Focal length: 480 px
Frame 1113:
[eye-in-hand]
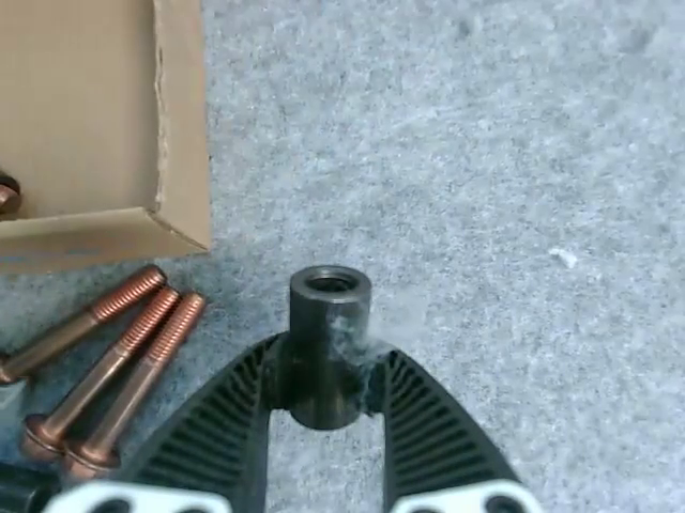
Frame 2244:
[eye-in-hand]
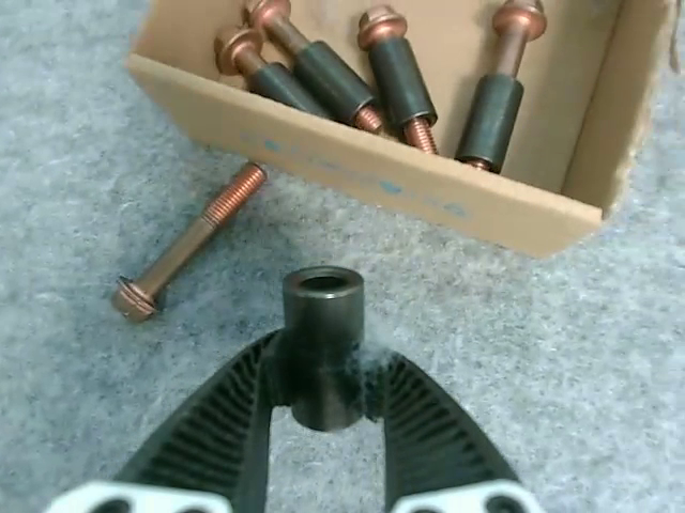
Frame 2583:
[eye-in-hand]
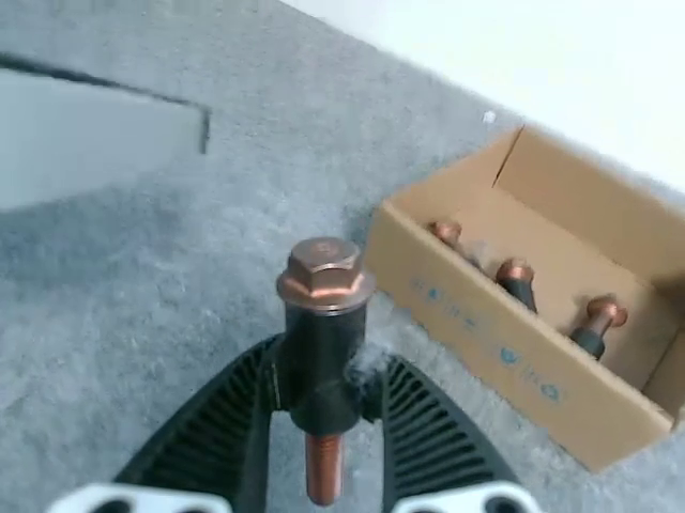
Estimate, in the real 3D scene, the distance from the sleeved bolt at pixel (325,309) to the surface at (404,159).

28.1 cm

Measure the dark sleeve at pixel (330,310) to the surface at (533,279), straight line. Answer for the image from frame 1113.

10.8 cm

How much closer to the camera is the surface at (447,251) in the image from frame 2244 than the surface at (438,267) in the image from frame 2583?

3.9 cm

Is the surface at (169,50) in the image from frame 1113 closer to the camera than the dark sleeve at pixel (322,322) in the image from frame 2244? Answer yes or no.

no

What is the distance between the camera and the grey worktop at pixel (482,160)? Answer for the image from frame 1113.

19.2 cm

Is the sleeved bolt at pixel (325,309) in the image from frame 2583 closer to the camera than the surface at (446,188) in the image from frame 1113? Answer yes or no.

yes

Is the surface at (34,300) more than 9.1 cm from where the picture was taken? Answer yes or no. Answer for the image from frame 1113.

yes

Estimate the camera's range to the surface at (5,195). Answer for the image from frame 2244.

20.1 cm

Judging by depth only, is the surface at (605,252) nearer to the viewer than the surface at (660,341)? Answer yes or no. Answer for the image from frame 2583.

no

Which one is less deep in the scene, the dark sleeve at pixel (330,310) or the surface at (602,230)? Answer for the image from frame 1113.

the dark sleeve at pixel (330,310)

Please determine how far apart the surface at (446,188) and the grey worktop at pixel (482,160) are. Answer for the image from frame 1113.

1.8 cm

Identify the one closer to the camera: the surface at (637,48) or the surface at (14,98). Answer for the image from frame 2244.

the surface at (637,48)

